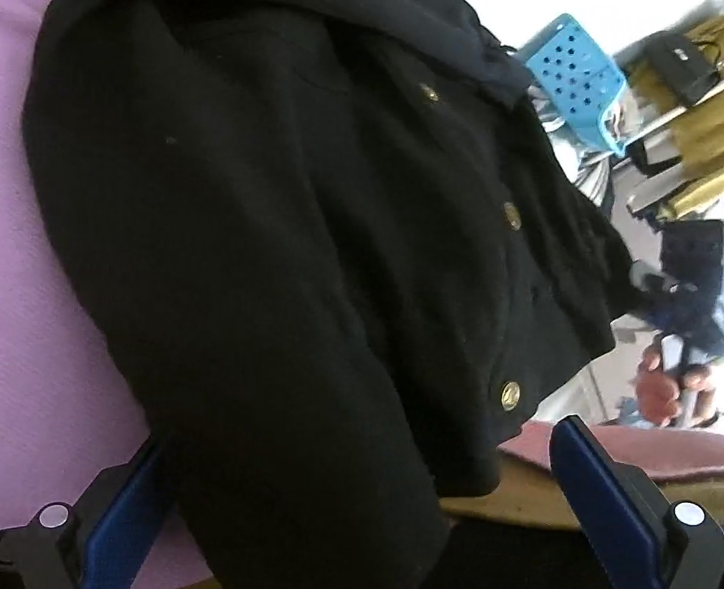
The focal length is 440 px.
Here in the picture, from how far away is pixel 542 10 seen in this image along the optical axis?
0.702 metres

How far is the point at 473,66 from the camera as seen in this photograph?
292 millimetres

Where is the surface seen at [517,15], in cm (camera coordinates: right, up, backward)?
(30.2, 55.2, -70.8)

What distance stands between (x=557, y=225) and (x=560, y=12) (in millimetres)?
734

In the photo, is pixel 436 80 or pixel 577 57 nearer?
pixel 436 80

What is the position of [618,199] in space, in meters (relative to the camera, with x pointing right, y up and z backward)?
(0.863, 0.325, -1.289)

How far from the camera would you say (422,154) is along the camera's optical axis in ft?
0.632

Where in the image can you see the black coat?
[265, 181]

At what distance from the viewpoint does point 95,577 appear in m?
0.055

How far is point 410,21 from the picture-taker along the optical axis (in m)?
0.231

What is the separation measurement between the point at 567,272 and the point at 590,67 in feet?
2.309

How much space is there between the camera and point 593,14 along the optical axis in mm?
742

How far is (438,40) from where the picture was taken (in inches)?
10.06

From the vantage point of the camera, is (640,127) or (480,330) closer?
(480,330)

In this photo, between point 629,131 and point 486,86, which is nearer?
point 486,86

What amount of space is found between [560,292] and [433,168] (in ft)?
0.470

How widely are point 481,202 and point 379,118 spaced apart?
0.063 m

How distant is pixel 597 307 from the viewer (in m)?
0.280
